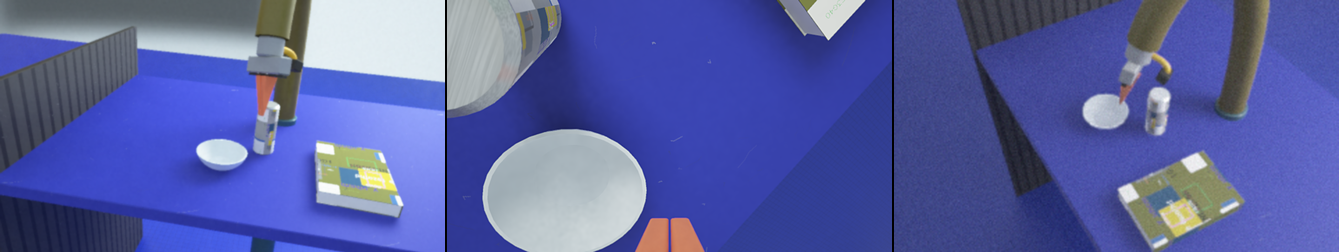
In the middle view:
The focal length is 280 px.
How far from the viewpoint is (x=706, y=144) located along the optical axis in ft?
0.914

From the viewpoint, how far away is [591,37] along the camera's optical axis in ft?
0.703

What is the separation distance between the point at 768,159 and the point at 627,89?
171mm

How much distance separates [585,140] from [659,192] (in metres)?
0.098

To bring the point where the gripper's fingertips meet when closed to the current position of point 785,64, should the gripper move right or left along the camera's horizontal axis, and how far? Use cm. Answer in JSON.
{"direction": "right", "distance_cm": 10.7}

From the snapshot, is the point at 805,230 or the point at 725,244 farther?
the point at 805,230

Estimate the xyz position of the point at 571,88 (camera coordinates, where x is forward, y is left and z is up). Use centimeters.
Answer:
(22.6, 7.8, 3.0)

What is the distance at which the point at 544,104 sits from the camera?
0.226m

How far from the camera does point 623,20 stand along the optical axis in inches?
8.46

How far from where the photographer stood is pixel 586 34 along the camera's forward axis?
21.3 cm

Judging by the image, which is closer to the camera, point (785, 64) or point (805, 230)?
point (785, 64)

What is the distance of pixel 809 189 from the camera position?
162.9 cm

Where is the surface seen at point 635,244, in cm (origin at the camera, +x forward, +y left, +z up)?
(30.8, 3.7, -12.8)

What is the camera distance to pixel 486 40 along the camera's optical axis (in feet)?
0.273

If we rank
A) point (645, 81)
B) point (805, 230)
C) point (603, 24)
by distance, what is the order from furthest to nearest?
point (805, 230), point (645, 81), point (603, 24)

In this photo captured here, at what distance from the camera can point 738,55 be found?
249mm

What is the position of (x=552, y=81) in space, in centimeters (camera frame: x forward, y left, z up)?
(22.0, 9.1, 3.4)

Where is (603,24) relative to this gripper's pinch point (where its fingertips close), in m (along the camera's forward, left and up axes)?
(0.095, 0.049, 0.116)

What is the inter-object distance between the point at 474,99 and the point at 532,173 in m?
0.170

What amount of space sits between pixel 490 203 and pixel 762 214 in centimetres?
162.4

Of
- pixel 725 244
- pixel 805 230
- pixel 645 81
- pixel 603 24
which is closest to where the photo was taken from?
pixel 603 24

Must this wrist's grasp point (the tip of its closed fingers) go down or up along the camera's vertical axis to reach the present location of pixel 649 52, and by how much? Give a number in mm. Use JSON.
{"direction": "up", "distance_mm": 99}

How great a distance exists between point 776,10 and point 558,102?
0.646 ft

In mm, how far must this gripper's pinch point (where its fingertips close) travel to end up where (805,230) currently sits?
1958

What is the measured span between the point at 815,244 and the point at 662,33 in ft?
6.809

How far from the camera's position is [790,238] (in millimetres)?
1765

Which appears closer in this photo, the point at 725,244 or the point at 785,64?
the point at 785,64
